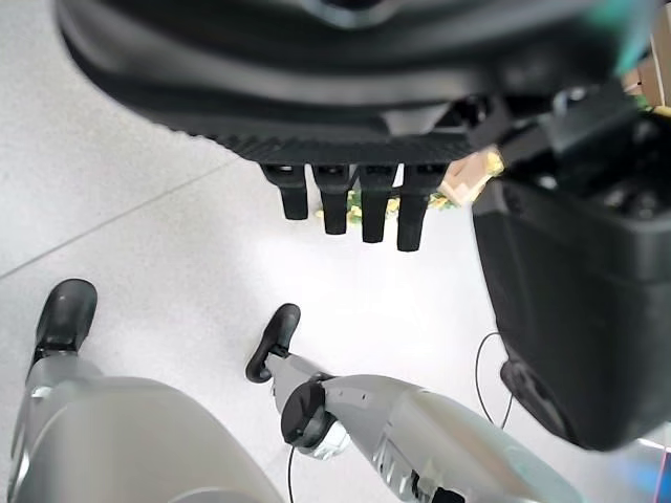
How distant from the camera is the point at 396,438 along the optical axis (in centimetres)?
28.3

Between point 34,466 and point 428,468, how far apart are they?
0.245m

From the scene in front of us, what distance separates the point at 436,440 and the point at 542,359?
22.4 cm

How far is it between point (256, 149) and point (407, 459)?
0.277 metres

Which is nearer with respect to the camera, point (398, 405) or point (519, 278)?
point (519, 278)

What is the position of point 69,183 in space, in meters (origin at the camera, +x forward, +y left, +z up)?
(0.498, 0.437, 0.122)

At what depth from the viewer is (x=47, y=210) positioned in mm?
484

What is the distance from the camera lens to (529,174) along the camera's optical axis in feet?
0.185

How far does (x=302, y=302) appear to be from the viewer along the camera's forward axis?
2.419 feet

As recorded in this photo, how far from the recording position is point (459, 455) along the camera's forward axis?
0.782 ft

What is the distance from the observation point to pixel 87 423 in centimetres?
15.7

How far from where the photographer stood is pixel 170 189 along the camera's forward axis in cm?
58.0

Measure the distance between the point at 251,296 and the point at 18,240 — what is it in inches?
14.10

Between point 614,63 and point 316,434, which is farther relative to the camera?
point 316,434

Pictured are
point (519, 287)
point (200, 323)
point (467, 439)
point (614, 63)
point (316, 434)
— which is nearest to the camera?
point (614, 63)

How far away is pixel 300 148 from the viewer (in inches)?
3.14

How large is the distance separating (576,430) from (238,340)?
0.651 m

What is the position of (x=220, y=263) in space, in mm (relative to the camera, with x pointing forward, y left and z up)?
(629, 255, -2)

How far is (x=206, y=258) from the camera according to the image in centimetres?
61.4

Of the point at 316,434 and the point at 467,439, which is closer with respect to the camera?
the point at 467,439

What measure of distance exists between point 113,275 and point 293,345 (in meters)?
0.364

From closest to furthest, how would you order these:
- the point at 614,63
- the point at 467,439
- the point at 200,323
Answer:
the point at 614,63, the point at 467,439, the point at 200,323

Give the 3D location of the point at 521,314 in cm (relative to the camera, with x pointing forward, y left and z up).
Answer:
(6.8, -3.6, -1.1)
